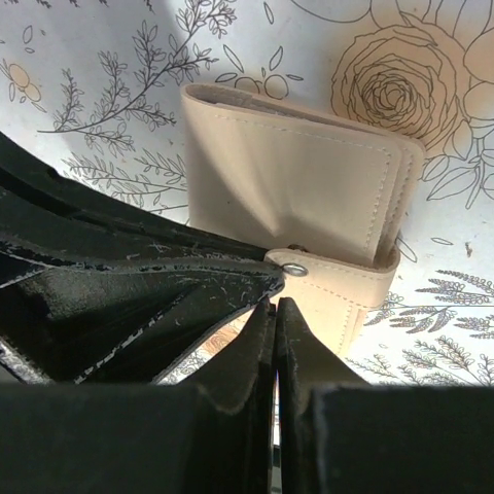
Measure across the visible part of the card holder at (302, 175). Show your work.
Real size ≈ 7.9 cm
Opposite edges: (188, 194), (399, 252)
Size in the image = √((399 - 188)² + (252 - 194)²) = 219 px
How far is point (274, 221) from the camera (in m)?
0.155
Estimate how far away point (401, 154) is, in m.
0.128
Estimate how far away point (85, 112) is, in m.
0.181
